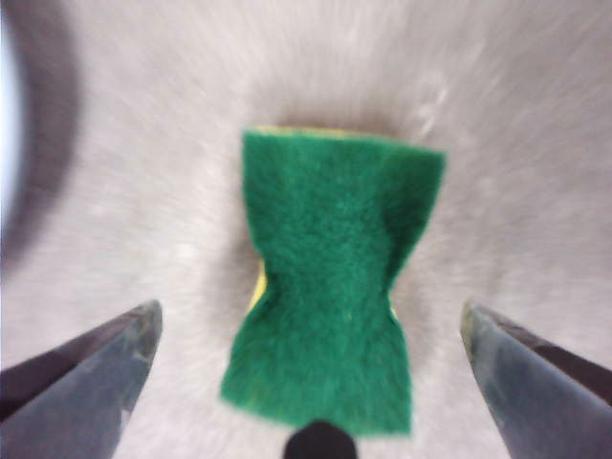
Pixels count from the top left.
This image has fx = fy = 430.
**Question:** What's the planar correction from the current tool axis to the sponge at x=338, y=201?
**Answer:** Right by 0.8 cm, up by 3.1 cm.

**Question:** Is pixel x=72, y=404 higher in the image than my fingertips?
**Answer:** No.

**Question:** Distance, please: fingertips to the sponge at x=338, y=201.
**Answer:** 3.6 cm.

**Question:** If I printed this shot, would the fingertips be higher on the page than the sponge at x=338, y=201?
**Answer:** No.

